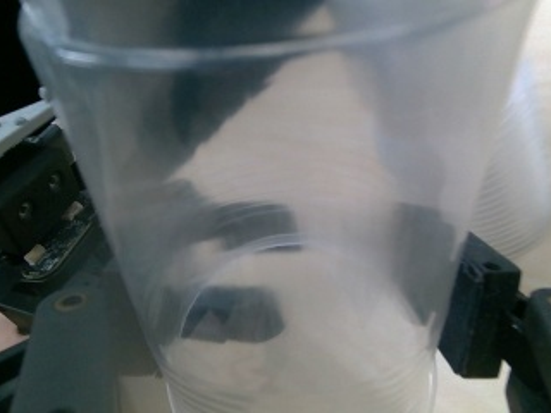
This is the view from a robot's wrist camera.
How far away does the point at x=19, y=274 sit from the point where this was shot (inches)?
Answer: The depth is 6.1 in.
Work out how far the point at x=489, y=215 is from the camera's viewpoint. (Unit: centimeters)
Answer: Its depth is about 18.1 cm.
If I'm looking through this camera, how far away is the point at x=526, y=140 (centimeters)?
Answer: 16.7 cm.
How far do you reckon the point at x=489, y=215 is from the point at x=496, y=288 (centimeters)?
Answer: About 12.6 cm, straight-line.
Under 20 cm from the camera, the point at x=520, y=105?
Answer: yep
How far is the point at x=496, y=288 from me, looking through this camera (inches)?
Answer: Approximately 2.8 in.
